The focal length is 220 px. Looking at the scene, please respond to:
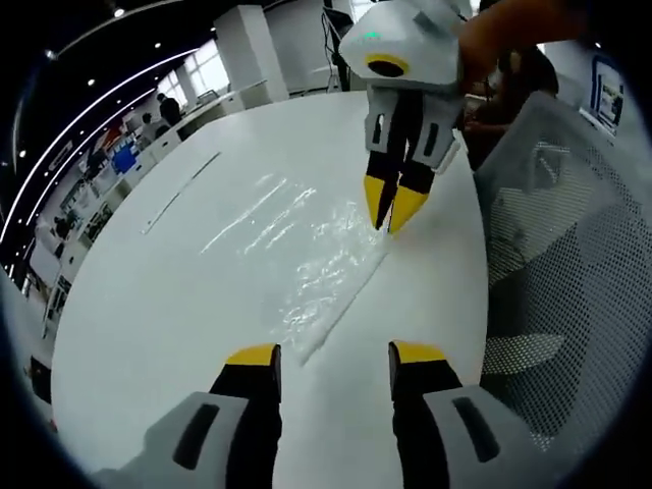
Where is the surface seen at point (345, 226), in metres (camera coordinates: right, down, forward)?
(0.015, -0.021, 0.235)

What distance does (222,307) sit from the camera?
0.656 ft

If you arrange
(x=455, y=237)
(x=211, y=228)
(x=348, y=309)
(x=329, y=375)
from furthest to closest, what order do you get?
1. (x=211, y=228)
2. (x=455, y=237)
3. (x=348, y=309)
4. (x=329, y=375)

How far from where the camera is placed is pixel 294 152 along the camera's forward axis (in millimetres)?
374

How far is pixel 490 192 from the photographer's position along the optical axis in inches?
8.88

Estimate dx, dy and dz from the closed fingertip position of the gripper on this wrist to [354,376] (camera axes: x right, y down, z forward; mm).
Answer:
(19, 49, 17)

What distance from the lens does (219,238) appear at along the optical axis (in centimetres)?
26.7

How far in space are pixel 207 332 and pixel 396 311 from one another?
0.616ft

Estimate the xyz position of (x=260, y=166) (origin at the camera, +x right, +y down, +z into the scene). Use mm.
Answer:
(-135, -148, 371)

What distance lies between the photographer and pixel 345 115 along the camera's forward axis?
46.1 cm

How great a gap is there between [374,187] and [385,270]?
0.075 m

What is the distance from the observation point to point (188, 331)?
187 millimetres

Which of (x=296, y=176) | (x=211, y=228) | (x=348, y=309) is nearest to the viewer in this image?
(x=348, y=309)

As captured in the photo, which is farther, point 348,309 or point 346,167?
point 346,167

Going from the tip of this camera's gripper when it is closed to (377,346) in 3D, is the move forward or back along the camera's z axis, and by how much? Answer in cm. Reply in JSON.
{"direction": "forward", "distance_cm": 2.8}

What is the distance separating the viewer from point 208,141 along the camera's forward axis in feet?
2.085

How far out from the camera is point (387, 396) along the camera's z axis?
4.97 inches

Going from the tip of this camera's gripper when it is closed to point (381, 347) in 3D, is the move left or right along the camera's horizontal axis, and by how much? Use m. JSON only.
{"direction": "right", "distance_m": 0.041}

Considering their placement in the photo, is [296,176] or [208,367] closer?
[208,367]

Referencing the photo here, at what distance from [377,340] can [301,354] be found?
2.48 inches

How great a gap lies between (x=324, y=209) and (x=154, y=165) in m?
2.401

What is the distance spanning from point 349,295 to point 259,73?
4.466 meters

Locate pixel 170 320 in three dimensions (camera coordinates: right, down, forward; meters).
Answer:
(-0.199, 0.092, 0.199)

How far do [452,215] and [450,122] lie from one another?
12.1 cm

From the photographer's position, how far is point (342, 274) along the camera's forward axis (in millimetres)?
199

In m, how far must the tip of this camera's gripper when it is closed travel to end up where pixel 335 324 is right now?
0.049

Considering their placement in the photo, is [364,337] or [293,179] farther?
[293,179]
